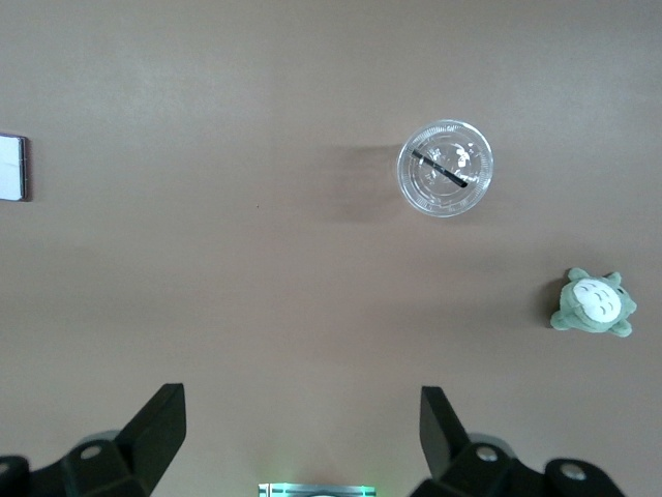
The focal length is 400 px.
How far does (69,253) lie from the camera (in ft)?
1.876

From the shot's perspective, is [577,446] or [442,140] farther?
[577,446]

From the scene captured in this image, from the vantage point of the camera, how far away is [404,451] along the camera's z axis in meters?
0.652

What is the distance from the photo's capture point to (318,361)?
0.613 meters

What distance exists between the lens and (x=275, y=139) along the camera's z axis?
538 mm

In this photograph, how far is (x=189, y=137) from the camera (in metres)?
0.536

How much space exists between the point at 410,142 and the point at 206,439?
557 millimetres

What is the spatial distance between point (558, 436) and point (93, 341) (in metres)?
0.751

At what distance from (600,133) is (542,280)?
216mm

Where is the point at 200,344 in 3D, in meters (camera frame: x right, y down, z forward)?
(-0.202, 0.143, 0.606)

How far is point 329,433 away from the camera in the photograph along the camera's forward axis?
643 millimetres

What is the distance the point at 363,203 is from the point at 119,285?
1.230 feet

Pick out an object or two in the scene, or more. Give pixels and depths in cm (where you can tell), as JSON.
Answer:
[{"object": "clear plastic cup", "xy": [446, 169]}, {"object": "grey-green plush", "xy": [592, 304], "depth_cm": 52.8}]

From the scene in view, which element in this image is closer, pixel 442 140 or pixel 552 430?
pixel 442 140

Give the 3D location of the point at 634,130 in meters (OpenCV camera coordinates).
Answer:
(0.409, -0.162, 0.539)

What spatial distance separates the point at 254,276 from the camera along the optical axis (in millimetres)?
582

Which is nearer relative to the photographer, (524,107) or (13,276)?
(524,107)

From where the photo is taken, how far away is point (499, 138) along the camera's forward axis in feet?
1.772
